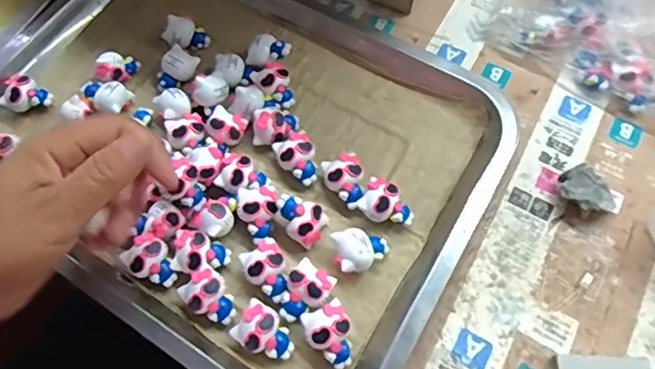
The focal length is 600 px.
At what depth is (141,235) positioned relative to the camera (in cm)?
37.0

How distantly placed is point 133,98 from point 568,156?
311 millimetres

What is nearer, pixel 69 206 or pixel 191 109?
pixel 69 206

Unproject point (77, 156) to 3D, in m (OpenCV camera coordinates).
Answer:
(-0.126, -0.015, 0.293)

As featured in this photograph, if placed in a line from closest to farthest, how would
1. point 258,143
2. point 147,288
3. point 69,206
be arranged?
1. point 69,206
2. point 147,288
3. point 258,143

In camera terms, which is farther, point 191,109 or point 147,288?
point 191,109

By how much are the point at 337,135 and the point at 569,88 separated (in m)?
0.175

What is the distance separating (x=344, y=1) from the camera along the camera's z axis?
0.477 metres

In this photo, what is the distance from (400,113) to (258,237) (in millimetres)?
137

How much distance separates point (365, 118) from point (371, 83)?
30 mm

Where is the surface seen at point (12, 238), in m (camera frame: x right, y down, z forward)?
(-0.143, 0.024, 0.266)

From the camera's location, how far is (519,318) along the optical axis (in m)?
0.377

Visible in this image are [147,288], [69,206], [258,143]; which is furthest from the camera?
[258,143]

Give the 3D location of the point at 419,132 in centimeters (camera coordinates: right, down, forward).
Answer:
(6.4, -3.8, 42.3)

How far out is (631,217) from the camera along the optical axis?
0.407m

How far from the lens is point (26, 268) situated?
275 millimetres

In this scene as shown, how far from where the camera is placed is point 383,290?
0.379m

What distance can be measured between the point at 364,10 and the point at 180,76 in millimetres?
158

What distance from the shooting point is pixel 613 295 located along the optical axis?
0.386 m

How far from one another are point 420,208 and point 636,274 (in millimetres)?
134

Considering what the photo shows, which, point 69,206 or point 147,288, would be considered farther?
point 147,288

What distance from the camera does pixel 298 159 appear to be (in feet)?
1.292

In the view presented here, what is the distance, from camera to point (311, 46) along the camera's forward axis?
0.451m
